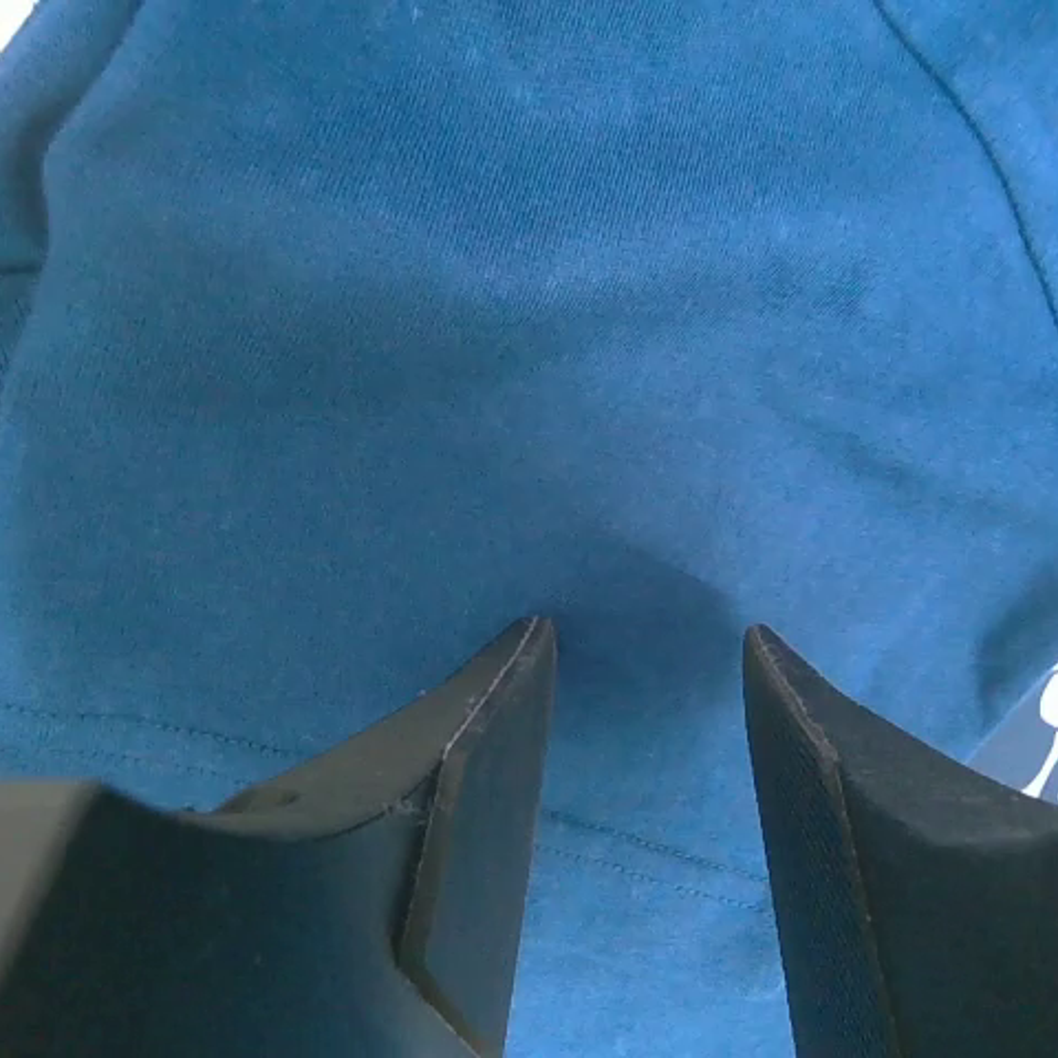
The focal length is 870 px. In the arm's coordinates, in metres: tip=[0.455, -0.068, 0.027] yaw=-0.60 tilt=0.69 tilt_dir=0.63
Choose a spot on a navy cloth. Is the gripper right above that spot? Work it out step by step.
Navy cloth: at (893, 329)
Going straight down, the gripper lands at: (634, 632)
Error right in the picture ≈ 0.041 m
Error up in the picture ≈ 0.052 m
Picture right, in the arm's axes = (cos(yaw), sin(yaw)) = (cos(-0.60), sin(-0.60)) = (0.825, -0.565)
Picture up, in the arm's axes = (-sin(yaw), cos(yaw)) = (0.565, 0.825)
Move = error right × picture right + error up × picture up = 0.041 × (0.825, -0.565) + 0.052 × (0.565, 0.825) = (0.063, 0.020) m
New position = tip + move = (0.455, -0.068) + (0.063, 0.020) = (0.518, -0.048) m
Distance to move = √(0.063² + 0.020²) = 0.066 m
Lined up (within 0.02 m)? 0.066 ≥ 0.02, so no
